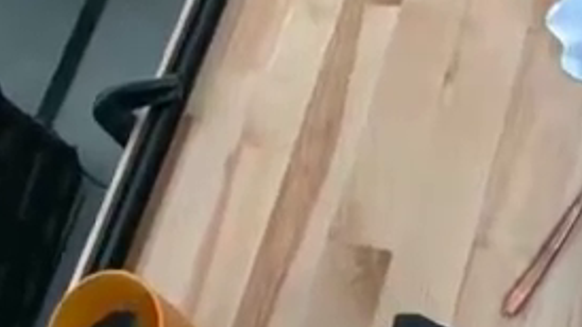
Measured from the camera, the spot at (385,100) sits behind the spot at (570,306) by 3.9 inches.
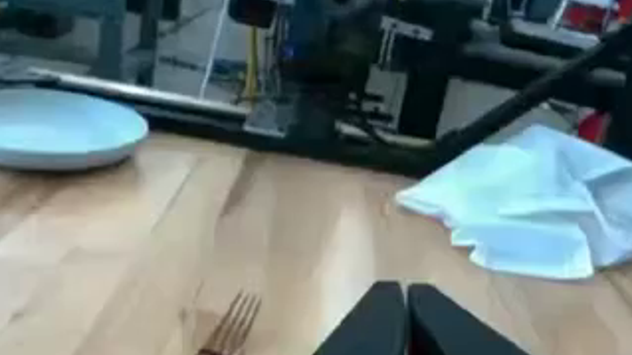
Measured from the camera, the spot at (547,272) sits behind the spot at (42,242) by 4.4 inches.
